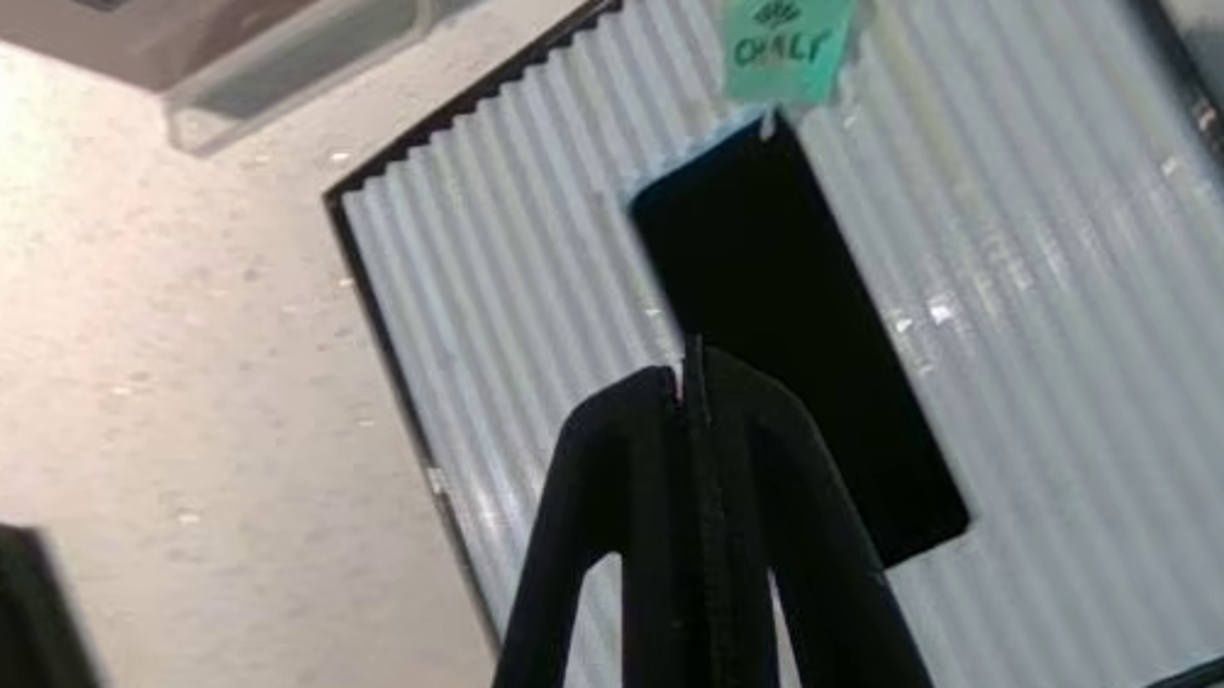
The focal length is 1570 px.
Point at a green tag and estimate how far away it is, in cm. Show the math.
Position in the image: (781, 1)
Endpoints: (722, 34), (844, 39)
Apparent size = sqrt((844 - 722)^2 + (39 - 34)^2) = 122 px
Real size: about 1.8 cm
Depth = focal length * real size / apparent size = 1570 * 1.8 / 122 = 23.2 cm
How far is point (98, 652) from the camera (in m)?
0.51
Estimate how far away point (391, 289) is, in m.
0.27
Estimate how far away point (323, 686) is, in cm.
46.7
